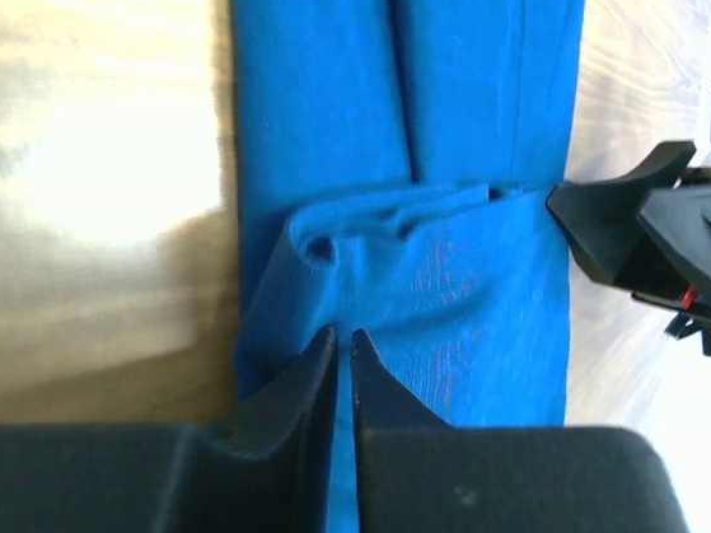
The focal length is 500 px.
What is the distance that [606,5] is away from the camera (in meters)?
0.306

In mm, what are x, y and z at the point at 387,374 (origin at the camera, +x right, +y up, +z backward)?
(7, -22, -103)

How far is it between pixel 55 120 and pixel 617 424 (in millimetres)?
555

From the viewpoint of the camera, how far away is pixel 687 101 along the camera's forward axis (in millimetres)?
548

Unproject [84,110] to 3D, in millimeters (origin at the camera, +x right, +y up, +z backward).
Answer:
(-52, 30, -97)

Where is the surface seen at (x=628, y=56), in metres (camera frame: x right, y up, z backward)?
(0.199, 0.153, -0.359)

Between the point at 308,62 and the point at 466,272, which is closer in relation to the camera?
the point at 308,62

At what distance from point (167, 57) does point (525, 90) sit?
15.9cm

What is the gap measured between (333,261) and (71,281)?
60 millimetres

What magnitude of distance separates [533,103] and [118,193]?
7.24 inches

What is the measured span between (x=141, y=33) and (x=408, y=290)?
10.0 centimetres

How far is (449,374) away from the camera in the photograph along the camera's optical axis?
0.181 metres

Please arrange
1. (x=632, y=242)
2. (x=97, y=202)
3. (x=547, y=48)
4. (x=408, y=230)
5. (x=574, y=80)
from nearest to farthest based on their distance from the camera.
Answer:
(x=97, y=202), (x=408, y=230), (x=547, y=48), (x=574, y=80), (x=632, y=242)

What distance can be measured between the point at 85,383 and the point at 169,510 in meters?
0.086

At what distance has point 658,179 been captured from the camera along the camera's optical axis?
0.287 m

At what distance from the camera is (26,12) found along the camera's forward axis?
0.289 ft

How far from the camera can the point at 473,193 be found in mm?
183

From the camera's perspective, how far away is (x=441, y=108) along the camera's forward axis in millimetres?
166

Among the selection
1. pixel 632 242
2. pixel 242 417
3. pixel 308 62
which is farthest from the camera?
pixel 632 242

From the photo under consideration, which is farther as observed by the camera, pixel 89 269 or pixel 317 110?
pixel 317 110

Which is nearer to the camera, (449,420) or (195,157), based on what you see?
(195,157)

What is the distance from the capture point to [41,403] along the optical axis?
0.098 meters

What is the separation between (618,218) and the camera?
27.9 cm
